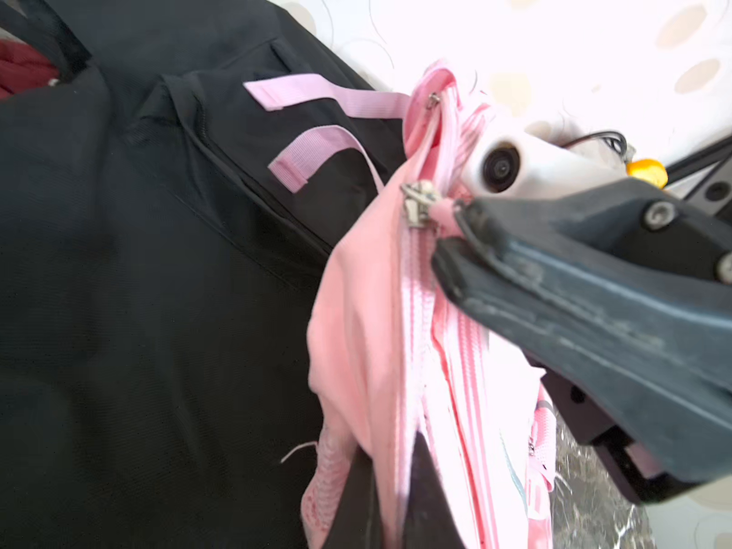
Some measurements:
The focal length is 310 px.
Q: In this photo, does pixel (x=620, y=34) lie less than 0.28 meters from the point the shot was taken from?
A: No
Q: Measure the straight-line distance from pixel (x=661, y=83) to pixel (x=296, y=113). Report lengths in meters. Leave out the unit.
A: 0.625
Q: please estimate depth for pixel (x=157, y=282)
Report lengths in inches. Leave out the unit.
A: 6.6
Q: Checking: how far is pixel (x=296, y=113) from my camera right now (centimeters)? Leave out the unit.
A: 26.9
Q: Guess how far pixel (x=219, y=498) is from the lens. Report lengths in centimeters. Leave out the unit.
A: 14.6
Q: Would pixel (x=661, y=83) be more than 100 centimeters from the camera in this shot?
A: No
